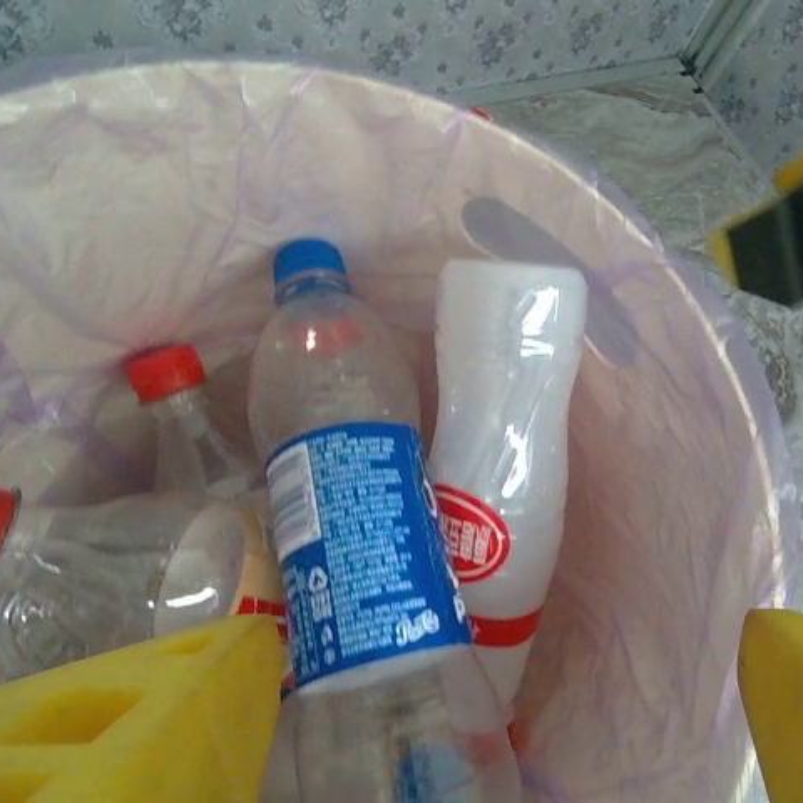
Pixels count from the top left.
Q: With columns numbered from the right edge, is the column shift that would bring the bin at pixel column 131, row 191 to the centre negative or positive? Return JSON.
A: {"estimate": "negative"}
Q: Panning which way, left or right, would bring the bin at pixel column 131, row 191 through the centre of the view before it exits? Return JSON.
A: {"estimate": "left"}
